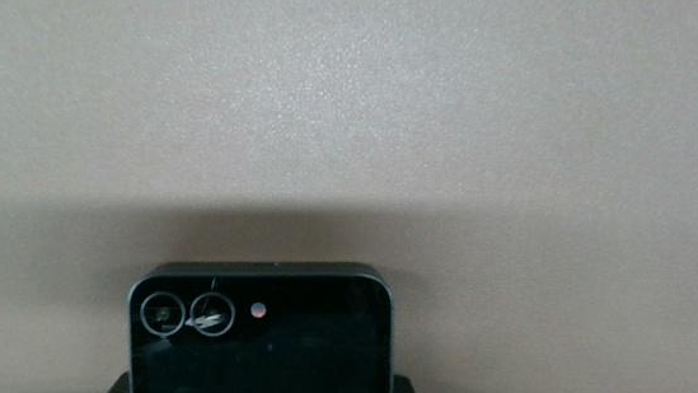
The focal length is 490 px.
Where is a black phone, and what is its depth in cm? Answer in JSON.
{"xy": [262, 360], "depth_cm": 12.6}
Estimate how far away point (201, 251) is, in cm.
14.4
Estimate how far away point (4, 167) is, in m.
0.14
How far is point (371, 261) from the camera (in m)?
0.14
